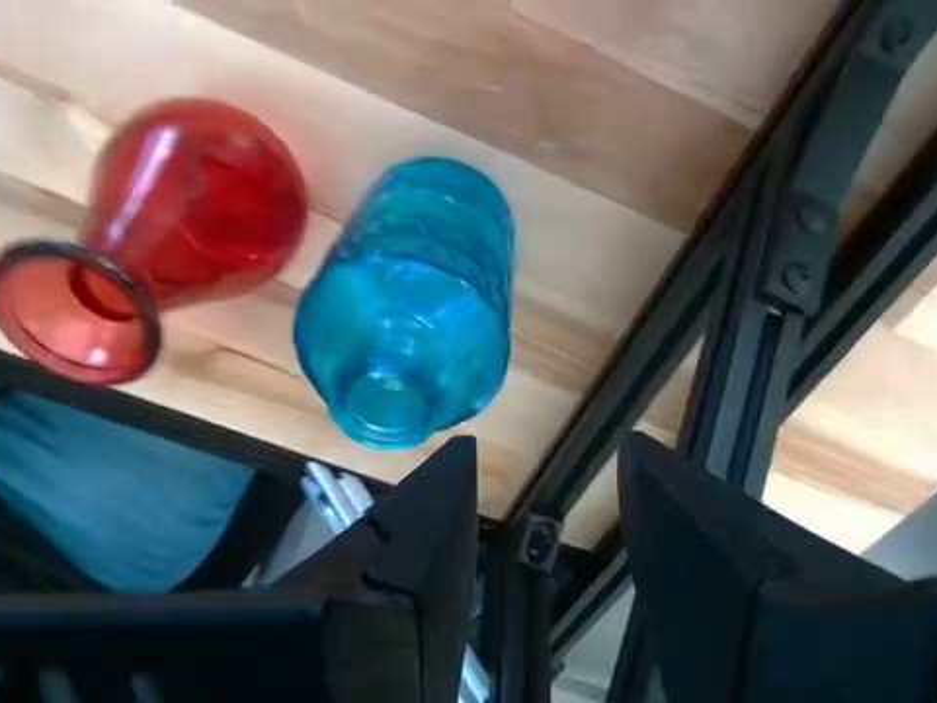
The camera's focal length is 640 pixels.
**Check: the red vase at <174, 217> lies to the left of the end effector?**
Yes.

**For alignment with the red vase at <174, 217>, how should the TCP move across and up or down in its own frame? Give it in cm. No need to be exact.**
11 cm left, then 3 cm up.

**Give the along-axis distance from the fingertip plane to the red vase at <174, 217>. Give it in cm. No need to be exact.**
10 cm.

